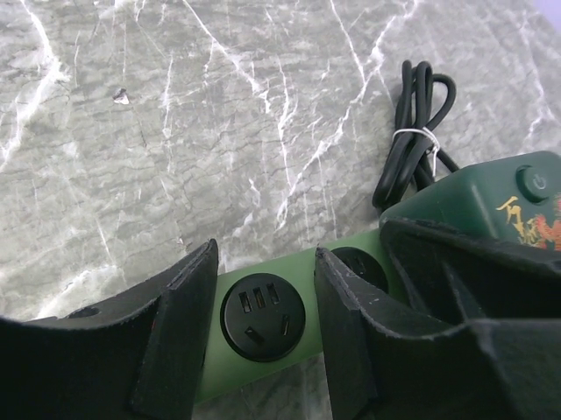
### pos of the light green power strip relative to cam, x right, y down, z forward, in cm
1.1, 3.1, 15.8

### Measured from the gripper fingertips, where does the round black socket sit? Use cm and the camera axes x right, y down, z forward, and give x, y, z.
-0.1, 2.5, -0.9

